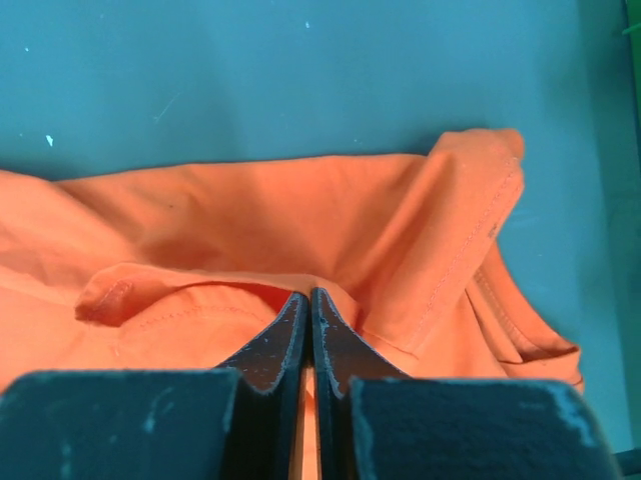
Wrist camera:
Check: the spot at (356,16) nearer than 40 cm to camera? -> Yes.
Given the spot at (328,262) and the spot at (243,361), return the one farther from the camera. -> The spot at (328,262).
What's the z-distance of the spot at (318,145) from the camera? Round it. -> 23 cm.
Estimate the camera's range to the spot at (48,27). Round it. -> 22 cm.
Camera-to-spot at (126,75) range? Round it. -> 23 cm.
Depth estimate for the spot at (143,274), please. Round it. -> 18 cm.
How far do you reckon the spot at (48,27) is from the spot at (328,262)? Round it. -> 21 cm.
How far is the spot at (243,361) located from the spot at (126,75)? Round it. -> 21 cm.
